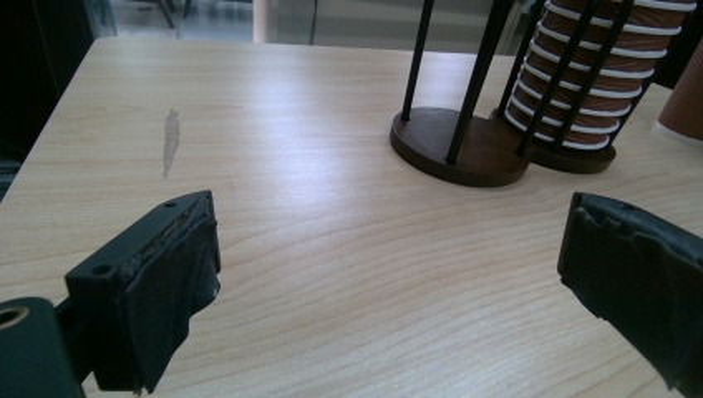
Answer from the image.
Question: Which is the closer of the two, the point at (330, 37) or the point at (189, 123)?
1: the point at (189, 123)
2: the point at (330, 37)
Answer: 1

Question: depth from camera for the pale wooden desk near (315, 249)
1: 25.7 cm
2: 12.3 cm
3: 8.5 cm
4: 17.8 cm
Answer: 4

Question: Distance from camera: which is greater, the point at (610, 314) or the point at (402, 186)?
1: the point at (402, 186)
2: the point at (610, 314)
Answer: 1

